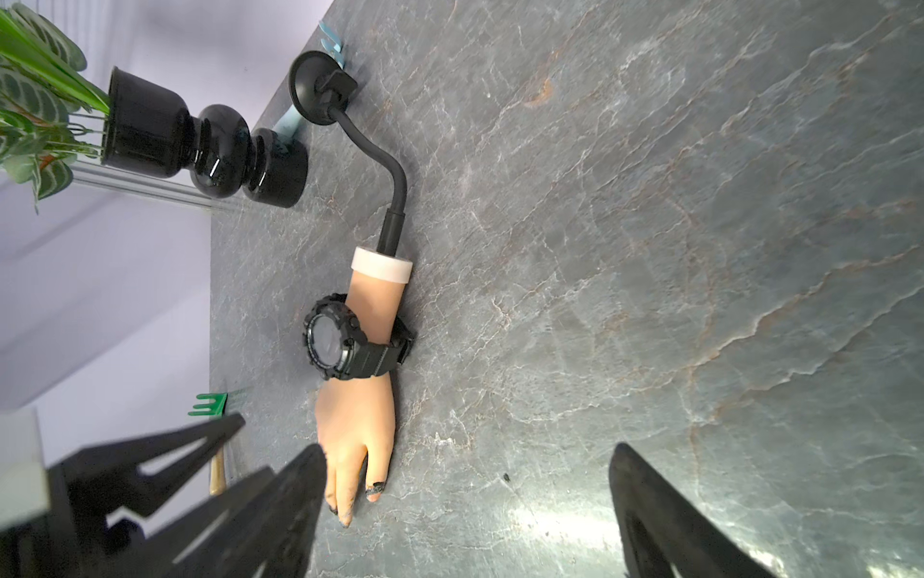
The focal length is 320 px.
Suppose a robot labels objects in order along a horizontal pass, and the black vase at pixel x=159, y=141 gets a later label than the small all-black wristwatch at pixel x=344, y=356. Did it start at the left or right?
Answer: right
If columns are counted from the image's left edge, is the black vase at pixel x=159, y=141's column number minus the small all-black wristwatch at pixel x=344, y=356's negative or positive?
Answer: negative
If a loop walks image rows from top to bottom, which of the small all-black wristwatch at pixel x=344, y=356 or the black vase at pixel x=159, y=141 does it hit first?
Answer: the black vase
